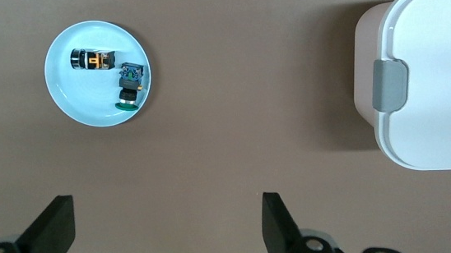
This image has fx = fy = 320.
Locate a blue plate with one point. (86, 94)
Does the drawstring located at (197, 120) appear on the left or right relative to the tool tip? can't see any drawstring
